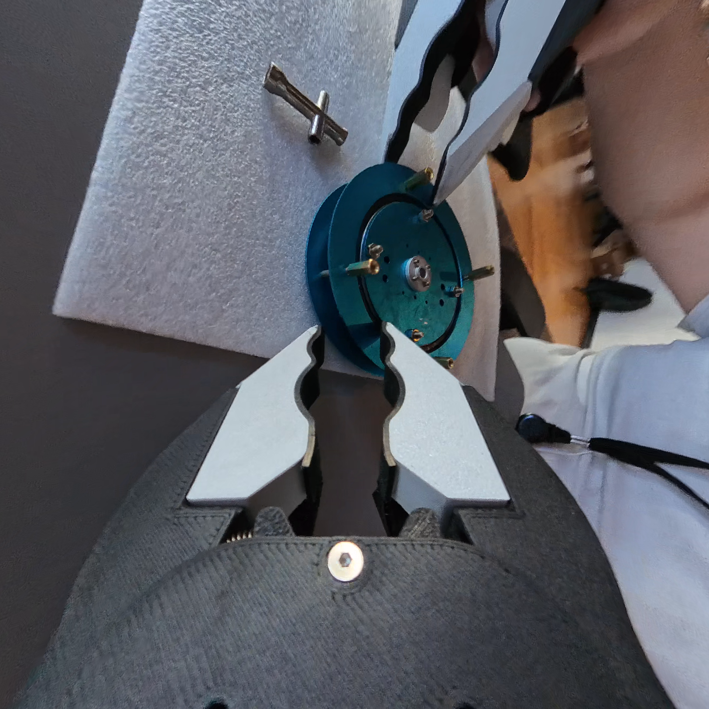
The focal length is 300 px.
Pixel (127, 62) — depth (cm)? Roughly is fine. Maybe 11 centimetres.
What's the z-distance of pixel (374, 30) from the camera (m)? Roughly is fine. Around 0.19 metres.
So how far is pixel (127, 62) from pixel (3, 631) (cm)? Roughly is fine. Close to 20 centimetres.
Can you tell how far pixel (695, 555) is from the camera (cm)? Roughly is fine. About 24 centimetres.
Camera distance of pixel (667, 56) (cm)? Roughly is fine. That's 20 centimetres.
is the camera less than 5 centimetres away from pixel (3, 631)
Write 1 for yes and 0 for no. 0
